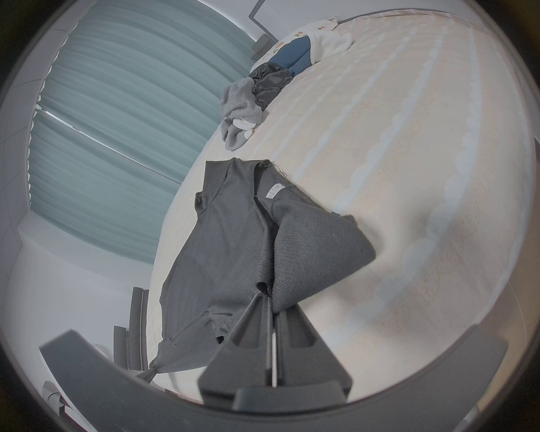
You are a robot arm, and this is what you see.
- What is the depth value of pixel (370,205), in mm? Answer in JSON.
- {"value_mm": 107}
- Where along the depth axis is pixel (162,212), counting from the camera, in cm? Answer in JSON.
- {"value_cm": 161.3}
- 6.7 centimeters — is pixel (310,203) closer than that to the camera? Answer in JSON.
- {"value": false}
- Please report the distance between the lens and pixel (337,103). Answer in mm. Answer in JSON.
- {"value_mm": 178}
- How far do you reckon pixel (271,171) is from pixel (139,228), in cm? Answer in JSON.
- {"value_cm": 228.8}
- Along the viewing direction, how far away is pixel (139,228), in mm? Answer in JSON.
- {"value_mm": 1586}
